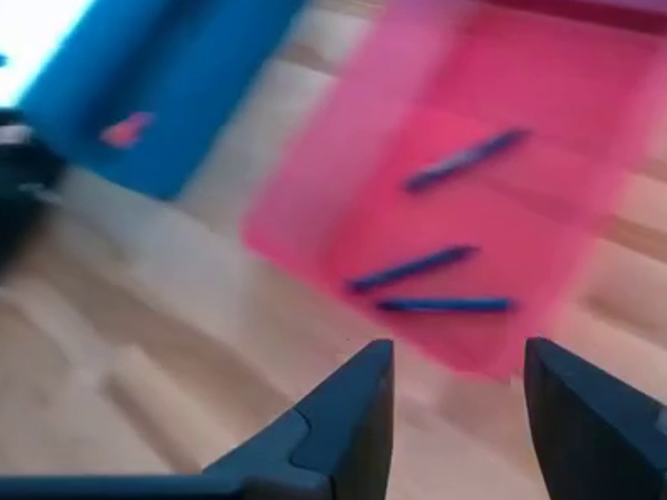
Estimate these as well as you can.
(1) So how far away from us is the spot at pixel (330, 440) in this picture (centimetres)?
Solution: Roughly 6.5 cm from the viewpoint.
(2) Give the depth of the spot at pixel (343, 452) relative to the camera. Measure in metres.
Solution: It's roughly 0.062 m from the lens.
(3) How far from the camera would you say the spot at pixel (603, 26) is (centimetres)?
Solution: Roughly 34.5 cm.
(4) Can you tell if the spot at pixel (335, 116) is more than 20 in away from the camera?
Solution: no
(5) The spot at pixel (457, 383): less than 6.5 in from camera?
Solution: no
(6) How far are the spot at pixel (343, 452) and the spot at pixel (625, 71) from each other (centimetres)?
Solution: Roughly 34.9 cm.
